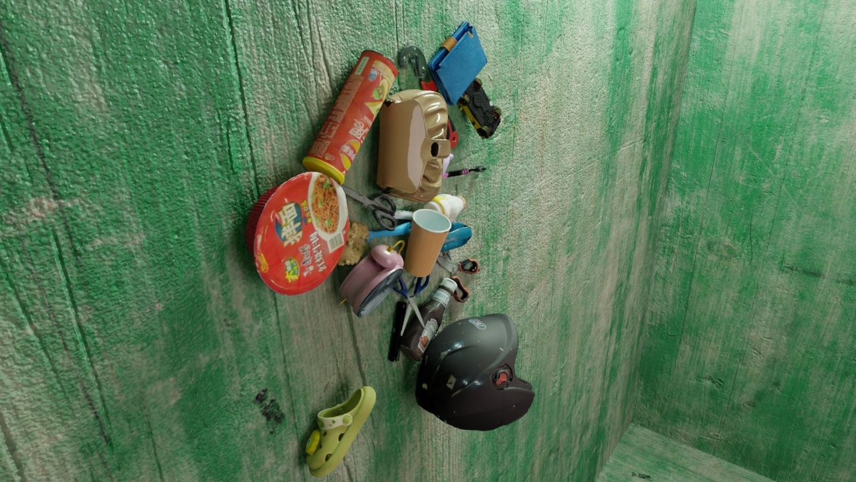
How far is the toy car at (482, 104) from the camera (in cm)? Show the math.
Edges: (466, 89), (495, 131)
Physical span across the view ≈ 10.8 cm
Span in pixels = √((495 - 466)² + (131 - 89)²) = 51 px
Focal length ≈ 610 px
Distance from the camera = focal length · physical span / span in pixels = 610 · 10.8 / 51 = 129.2 cm
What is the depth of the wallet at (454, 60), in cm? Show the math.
Edges: (478, 35), (437, 88)
Physical span across the view ≈ 13.2 cm
Span in pixels = √((478 - 437)² + (88 - 35)²) = 67 px
Distance from the camera = focal length · physical span / span in pixels = 610 · 13.2 / 67 = 120.2 cm
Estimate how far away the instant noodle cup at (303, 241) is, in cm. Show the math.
Edges: (297, 175), (297, 295)
Physical span across the view ≈ 18.5 cm
Span in pixels = 295 - 175 = 120 px
Distance from the camera = focal length · physical span / span in pixels = 610 · 18.5 / 120 = 94.0 cm
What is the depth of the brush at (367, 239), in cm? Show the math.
Edges: (348, 232), (410, 232)
Physical span across the view ≈ 11.5 cm
Span in pixels = 410 - 348 = 62 px
Distance from the camera = focal length · physical span / span in pixels = 610 · 11.5 / 62 = 113.1 cm
